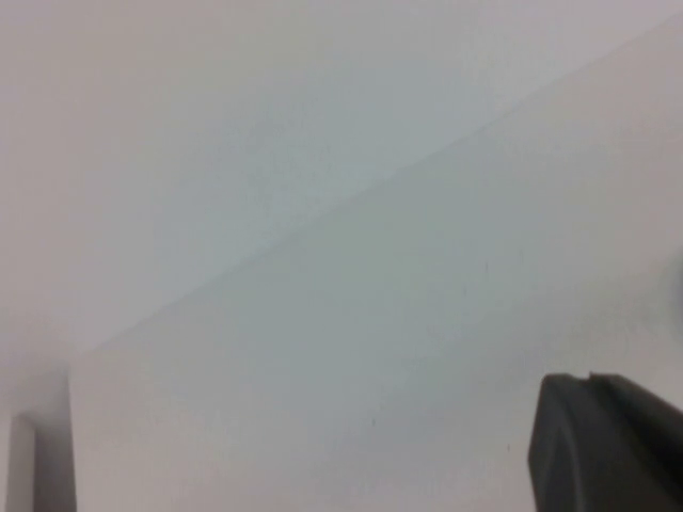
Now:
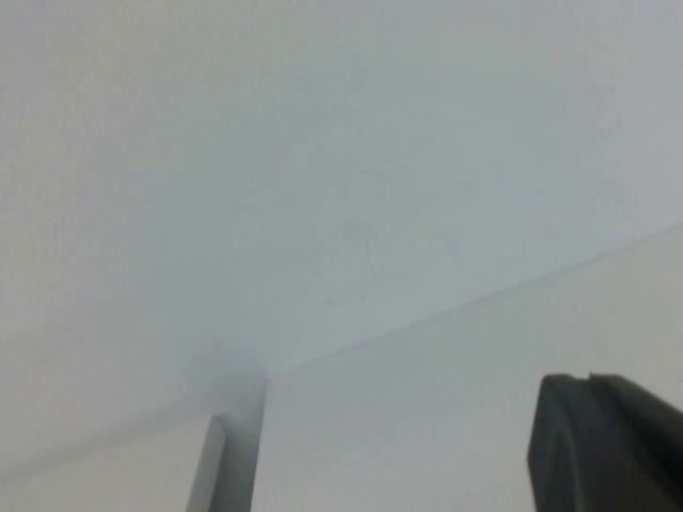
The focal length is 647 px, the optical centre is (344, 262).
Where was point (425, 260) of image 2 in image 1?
[213, 236]
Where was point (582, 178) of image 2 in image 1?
[352, 131]
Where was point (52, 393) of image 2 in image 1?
out of view
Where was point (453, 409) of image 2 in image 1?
[265, 386]
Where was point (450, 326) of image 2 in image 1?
[251, 299]
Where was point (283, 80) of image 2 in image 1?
[4, 62]
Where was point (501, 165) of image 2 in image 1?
[272, 128]
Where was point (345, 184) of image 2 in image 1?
[106, 169]
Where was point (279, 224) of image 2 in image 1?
[36, 225]
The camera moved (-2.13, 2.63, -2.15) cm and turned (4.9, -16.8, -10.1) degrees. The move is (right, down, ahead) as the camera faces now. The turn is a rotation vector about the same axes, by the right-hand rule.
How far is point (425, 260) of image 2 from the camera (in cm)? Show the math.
Same point in image 1: (213, 236)
Lens distortion: small
With the camera's turn undone = (213, 236) rotated by (-4.9, 16.8, 10.1) degrees = (405, 286)
Shift in y = 286 − 260 = 26 px
Pixels from centre = 286 − 262 = 24 px
Depth = (focal length × move down − pixels from centre × move ahead) ÷ shift = (647 × 2.63 − 24 × (-2.15)) ÷ 26 = (1701.61 − (-51.6)) ÷ 26 = 1753.21 ÷ 26 = 67.4 cm
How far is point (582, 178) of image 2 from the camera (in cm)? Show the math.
Same point in image 1: (352, 131)
Lens distortion: small
With the camera's turn undone = (352, 131) rotated by (-4.9, 16.8, 10.1) degrees = (565, 203)
Shift in y = 203 − 178 = 25 px
Pixels from centre = 203 − 262 = -59 px
Depth = (focal length × move down − pixels from centre × move ahead) ÷ shift = (647 × 2.63 − (-59) × (-2.15)) ÷ 25 = (1701.61 − 126.85) ÷ 25 = 1574.76 ÷ 25 = 63.0 cm
